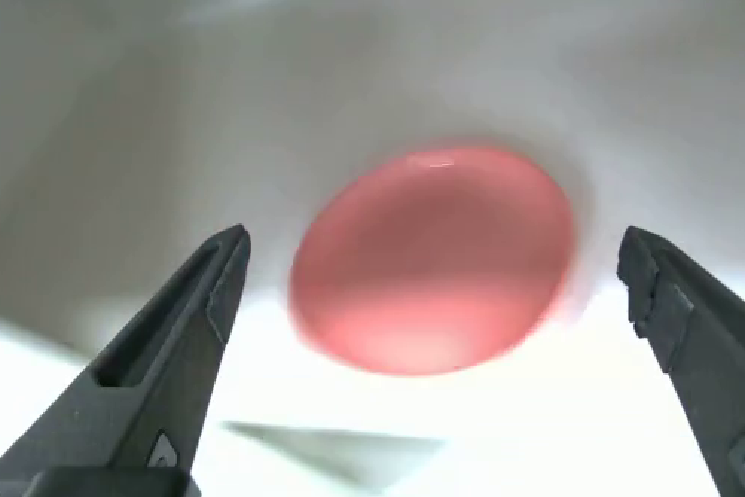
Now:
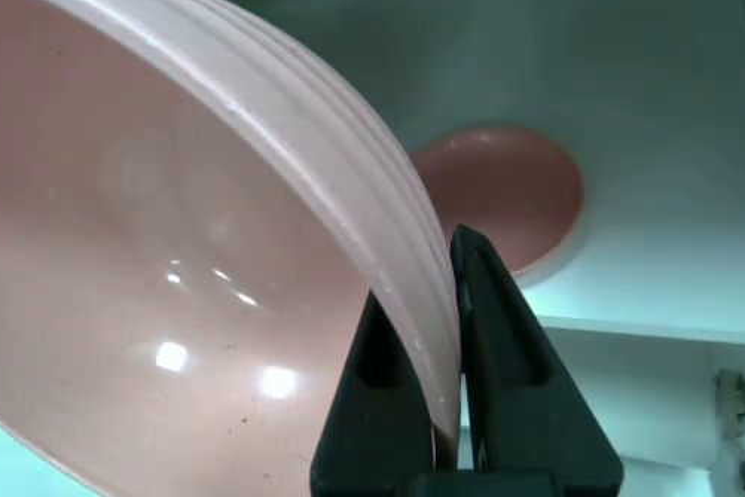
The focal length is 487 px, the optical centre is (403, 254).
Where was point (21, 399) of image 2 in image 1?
out of view
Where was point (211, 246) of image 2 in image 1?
out of view
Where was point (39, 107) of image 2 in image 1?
out of view
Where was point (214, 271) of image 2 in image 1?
out of view
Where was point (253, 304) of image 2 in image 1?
out of view
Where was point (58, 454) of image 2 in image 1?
out of view
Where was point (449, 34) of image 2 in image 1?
[376, 32]
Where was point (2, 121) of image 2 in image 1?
out of view
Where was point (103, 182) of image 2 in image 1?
out of view
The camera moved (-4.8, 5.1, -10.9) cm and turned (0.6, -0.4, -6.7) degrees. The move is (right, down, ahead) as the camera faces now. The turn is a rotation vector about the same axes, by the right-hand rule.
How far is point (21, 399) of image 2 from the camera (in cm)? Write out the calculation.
Same point in image 1: out of view, so can't triangulate
Estimated depth ~ 13.0 cm
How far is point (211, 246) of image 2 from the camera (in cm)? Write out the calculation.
Same point in image 1: out of view, so can't triangulate
Estimated depth ~ 14.5 cm
